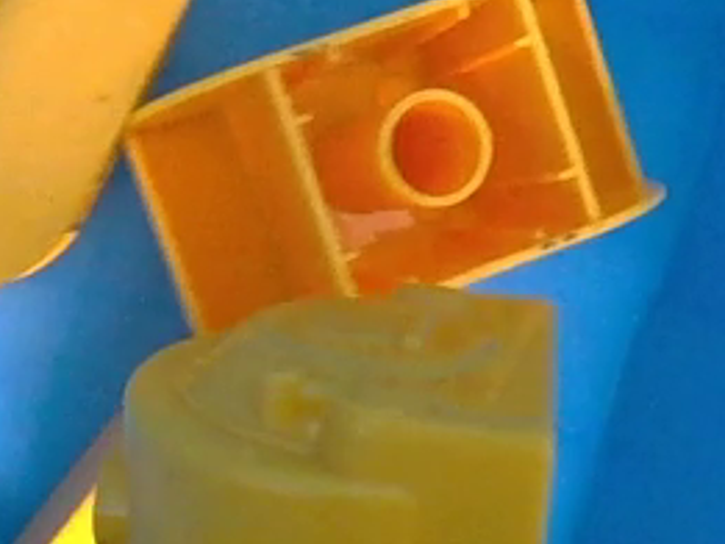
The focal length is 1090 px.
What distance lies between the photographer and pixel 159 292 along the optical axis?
15.6 cm

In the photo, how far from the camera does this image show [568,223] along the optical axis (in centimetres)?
13.3

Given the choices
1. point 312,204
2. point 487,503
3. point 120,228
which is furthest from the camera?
point 120,228

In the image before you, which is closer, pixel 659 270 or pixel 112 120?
pixel 112 120

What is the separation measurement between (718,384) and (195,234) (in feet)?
0.25

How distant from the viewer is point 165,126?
5.09 inches

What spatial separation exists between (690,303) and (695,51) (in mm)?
40

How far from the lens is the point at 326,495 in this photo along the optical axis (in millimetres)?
62

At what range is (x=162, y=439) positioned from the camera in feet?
0.22

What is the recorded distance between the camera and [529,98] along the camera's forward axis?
0.13 m

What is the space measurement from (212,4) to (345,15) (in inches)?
0.78

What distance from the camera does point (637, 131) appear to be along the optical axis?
0.17 m

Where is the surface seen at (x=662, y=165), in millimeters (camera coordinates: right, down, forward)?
(47, -17, 172)

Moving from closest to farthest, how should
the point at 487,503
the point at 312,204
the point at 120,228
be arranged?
the point at 487,503, the point at 312,204, the point at 120,228

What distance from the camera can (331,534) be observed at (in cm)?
6.2

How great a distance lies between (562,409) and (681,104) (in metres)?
0.05

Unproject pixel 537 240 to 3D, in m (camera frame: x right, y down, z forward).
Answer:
(0.021, -0.004, 0.132)

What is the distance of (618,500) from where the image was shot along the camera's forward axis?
0.17 metres

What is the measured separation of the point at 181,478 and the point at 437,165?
73mm

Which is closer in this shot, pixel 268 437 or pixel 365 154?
pixel 268 437

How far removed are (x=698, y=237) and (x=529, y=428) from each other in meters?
0.11

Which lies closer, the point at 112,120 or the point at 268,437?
the point at 268,437

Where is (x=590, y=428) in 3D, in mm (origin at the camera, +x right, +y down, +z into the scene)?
(35, 25, 172)
